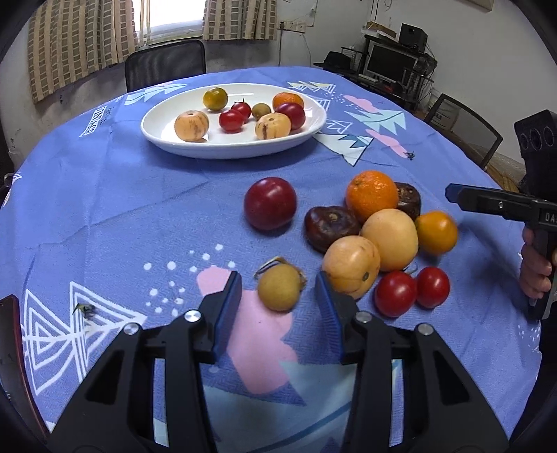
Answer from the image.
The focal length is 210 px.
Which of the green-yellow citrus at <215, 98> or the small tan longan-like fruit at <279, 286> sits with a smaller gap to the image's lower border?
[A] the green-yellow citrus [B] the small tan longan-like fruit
B
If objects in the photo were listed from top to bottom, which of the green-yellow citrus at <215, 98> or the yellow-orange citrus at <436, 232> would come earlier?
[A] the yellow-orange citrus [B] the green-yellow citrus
B
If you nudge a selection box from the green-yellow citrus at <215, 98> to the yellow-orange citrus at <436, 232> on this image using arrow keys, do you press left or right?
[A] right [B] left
A
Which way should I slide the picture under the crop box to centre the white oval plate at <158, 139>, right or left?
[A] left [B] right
B
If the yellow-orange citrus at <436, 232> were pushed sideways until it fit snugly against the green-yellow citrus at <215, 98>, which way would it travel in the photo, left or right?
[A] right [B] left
B
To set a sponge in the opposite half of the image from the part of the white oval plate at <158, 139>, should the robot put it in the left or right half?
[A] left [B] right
B
